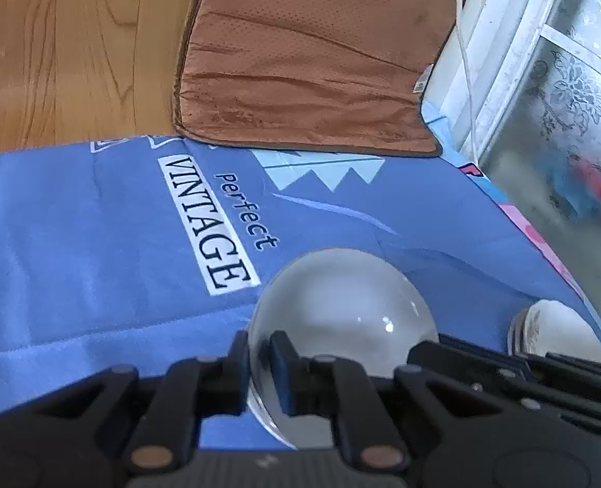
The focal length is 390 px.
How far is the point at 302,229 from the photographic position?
0.311m

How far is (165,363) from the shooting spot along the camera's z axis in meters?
0.196

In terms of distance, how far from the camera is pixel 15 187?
26.1 cm

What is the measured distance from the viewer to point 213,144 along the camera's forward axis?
0.387 m

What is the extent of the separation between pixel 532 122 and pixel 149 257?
1.970 ft

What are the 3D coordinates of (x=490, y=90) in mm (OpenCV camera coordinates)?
(330, -261, 575)

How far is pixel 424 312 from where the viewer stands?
17.7 centimetres

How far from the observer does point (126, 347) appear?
195 mm

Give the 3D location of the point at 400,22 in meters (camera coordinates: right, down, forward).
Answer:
(0.139, -0.293, 0.446)

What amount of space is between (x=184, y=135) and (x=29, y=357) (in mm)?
280

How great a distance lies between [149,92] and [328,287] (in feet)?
1.105

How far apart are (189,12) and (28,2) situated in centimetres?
17.2

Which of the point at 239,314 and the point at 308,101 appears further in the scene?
the point at 308,101

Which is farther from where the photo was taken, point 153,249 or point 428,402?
point 153,249

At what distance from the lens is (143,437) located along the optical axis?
61mm

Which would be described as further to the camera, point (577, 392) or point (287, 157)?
point (287, 157)

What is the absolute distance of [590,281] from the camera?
0.484 m

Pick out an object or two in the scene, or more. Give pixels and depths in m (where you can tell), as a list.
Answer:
- blue printed sheet [23,231]: 0.232 m
- frosted glass door [596,75]
- clear glass bowl [340,315]
